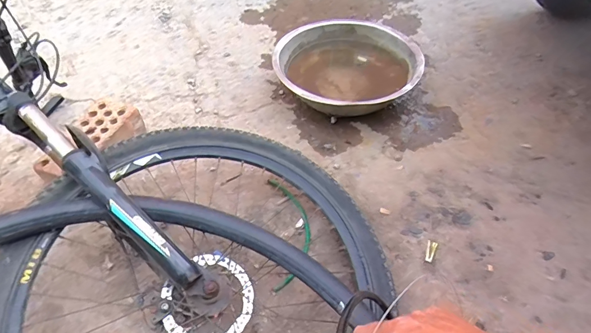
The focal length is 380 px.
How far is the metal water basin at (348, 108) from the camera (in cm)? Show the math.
Opposite edges: (271, 61), (425, 61)
Physical span ≈ 40.8 cm
Apparent span = 425 − 271 = 154 px
Depth = focal length × physical span / apparent span = 380 × 40.8 / 154 = 100.7 cm
